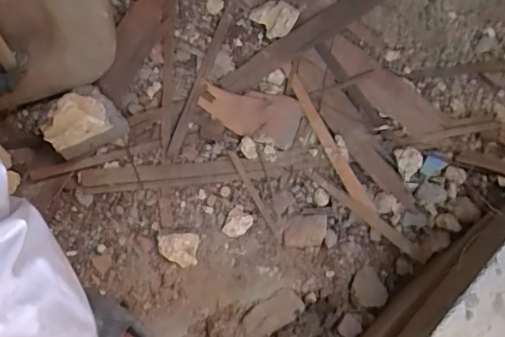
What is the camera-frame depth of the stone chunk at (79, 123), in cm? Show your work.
Edge pixels: (44, 140), (115, 106)
Physical size across the view ≈ 9.5 cm
Size in the image = sqrt((115 - 44)^2 + (140 - 106)^2) = 79 px
Focal length ≈ 510 px
Depth = focal length * physical size / size in the image = 510 * 9.5 / 79 = 61.3 cm
